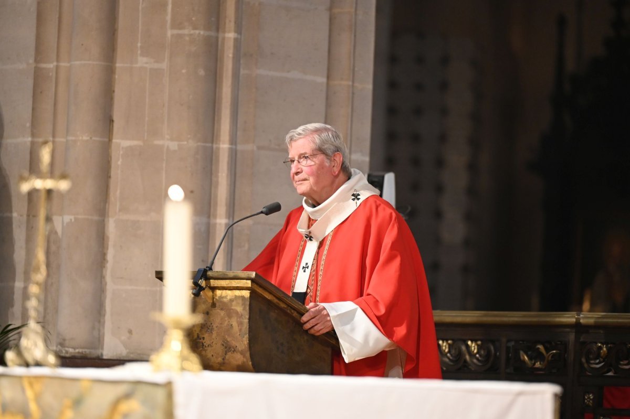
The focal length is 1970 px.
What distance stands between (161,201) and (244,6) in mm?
1372

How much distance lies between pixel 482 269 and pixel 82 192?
365 cm

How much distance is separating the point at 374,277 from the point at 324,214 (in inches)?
34.3

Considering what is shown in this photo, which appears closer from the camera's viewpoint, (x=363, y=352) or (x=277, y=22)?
(x=363, y=352)

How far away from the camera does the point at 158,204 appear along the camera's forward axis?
12.0 metres

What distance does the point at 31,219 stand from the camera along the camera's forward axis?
40.4ft

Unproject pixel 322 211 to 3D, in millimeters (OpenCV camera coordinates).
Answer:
(32, 10, 8953)

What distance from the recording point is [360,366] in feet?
26.8

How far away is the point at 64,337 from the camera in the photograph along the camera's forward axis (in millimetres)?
11891

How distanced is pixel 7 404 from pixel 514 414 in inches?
51.0

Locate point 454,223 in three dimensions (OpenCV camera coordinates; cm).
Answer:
(103, 10, 1458)

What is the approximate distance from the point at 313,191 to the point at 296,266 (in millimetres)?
420

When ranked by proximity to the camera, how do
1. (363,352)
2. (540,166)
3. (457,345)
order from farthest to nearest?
(540,166) → (457,345) → (363,352)

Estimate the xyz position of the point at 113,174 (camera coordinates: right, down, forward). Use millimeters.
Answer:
(-1238, -213, 12109)

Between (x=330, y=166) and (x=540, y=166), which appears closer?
(x=330, y=166)

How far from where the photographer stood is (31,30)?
12609 millimetres

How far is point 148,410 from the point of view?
4.86m

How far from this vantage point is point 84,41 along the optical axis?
1221 cm

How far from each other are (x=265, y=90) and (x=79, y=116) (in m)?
1.17

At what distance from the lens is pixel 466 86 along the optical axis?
14742 millimetres

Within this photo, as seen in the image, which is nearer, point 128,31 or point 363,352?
point 363,352

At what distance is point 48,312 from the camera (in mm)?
12187

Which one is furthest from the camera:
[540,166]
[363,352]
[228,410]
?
[540,166]
